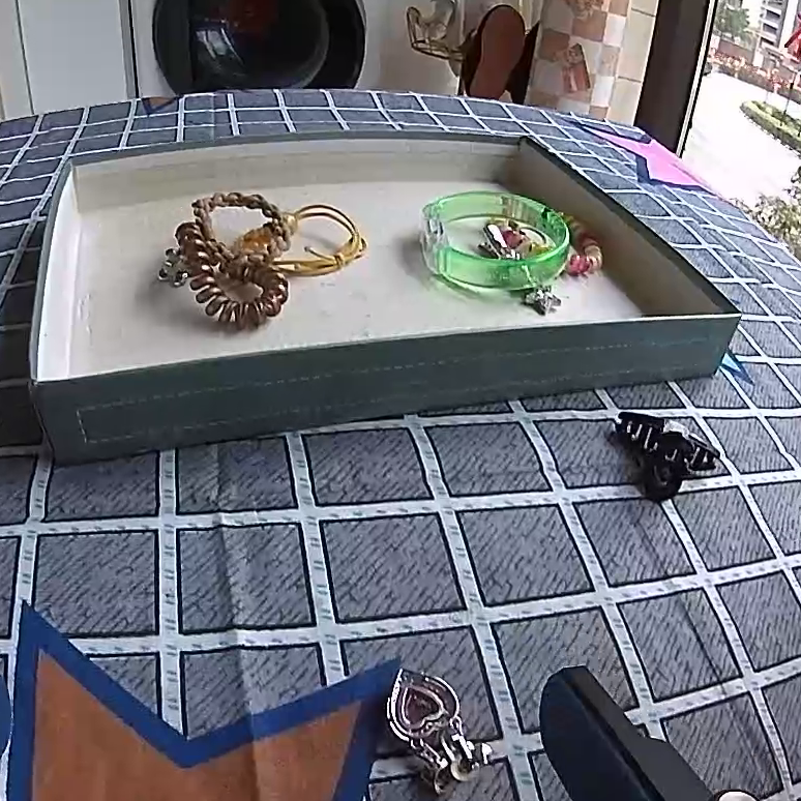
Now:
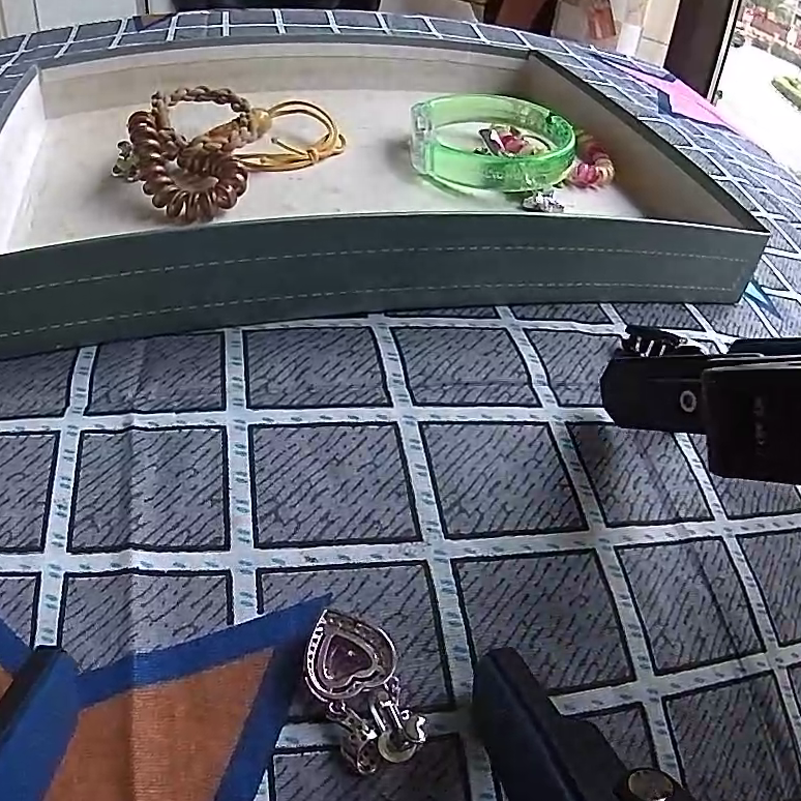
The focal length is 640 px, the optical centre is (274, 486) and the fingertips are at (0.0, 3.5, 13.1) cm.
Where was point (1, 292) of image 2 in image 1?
[94, 406]
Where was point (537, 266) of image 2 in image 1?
[541, 365]
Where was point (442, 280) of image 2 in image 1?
[463, 383]
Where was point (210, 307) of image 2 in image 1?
[274, 416]
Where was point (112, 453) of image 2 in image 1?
[206, 548]
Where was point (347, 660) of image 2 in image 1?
[420, 707]
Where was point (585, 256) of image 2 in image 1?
[581, 353]
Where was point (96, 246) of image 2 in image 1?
[177, 367]
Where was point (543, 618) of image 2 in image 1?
[564, 664]
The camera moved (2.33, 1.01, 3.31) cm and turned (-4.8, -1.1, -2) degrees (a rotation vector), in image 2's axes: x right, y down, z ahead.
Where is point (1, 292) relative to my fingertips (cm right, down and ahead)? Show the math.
In image 1: (94, 406)
Lens distortion: too large to triangulate
Estimated depth ≈ 15.6 cm
Right of the camera ≈ -7.4 cm
Down from the camera ≈ -5.2 cm
From the fingertips = (right, down, depth) - fingertips = (-7.4, -5.2, 15.6) - (0.0, 3.5, 13.1) = (-7.4, -8.7, 2.5) cm
If I closed now, would that point be between the fingertips? no
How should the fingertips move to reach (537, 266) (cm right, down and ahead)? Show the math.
In image 1: (541, 365)
Lens distortion: too large to triangulate
Estimated depth ≈ 17.9 cm
Right of the camera ≈ 8.2 cm
Down from the camera ≈ -6.9 cm
From the fingertips = (right, down, depth) - fingertips = (8.2, -6.9, 17.9) - (0.0, 3.5, 13.1) = (8.2, -10.4, 4.8) cm
If I closed now, would that point be between the fingertips? no
